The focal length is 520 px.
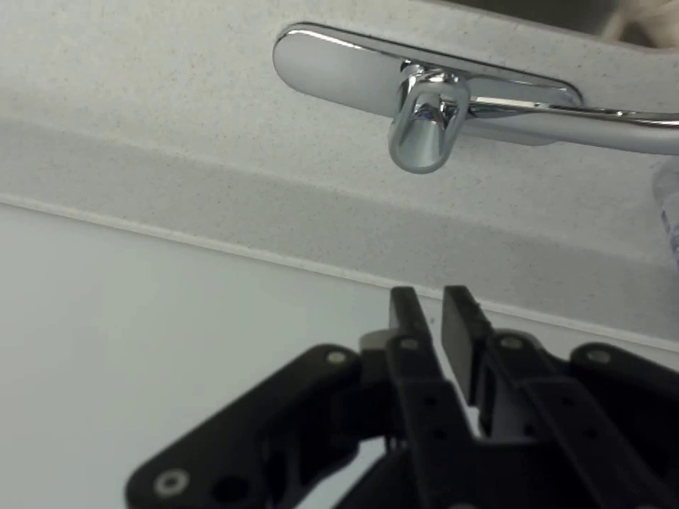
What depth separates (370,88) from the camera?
1.407 ft

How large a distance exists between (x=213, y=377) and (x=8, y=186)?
268 mm

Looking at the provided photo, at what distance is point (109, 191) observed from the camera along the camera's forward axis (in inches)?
19.27

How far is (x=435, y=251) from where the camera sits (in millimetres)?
511

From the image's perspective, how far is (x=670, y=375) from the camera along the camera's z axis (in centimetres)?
11.4

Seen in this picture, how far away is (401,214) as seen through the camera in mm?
534

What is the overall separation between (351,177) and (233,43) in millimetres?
167

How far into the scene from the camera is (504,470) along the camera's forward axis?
8.9cm

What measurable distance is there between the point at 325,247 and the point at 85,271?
0.214 metres

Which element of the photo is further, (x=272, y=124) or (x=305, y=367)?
(x=272, y=124)

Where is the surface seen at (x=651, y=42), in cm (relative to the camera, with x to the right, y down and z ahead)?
(22.9, -15.6, 38.6)

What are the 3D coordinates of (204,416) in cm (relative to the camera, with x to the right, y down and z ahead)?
(-10.5, 12.6, 40.1)

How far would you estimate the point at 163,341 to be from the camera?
0.429m

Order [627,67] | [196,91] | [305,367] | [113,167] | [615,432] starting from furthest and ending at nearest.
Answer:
[113,167] > [196,91] > [627,67] > [305,367] > [615,432]

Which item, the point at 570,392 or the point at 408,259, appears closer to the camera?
the point at 570,392

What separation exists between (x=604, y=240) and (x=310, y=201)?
0.990 ft

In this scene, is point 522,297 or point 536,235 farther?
point 536,235

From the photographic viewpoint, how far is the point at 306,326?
45.7 cm

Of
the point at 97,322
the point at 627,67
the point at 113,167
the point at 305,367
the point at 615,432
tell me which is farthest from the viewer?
the point at 113,167

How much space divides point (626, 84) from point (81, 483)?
501 millimetres

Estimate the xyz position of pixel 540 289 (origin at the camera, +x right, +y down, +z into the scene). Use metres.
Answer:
(0.193, 0.034, 0.503)

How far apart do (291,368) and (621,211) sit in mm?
484

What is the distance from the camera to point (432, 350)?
0.414 feet
